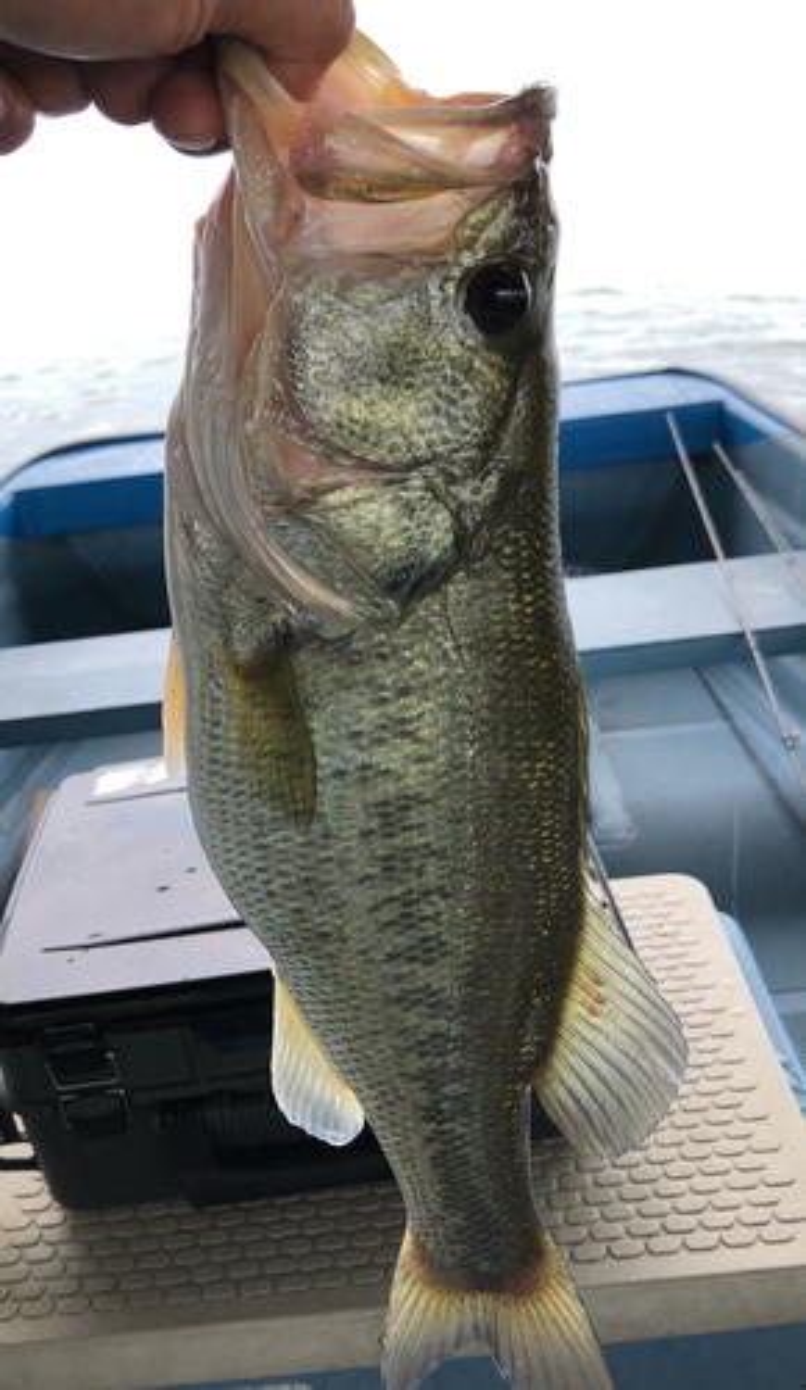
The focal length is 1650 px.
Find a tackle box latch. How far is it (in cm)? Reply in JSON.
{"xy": [84, 1080], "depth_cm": 80.0}
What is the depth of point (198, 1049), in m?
0.805
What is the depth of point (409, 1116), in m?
0.683
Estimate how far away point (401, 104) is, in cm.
56.8
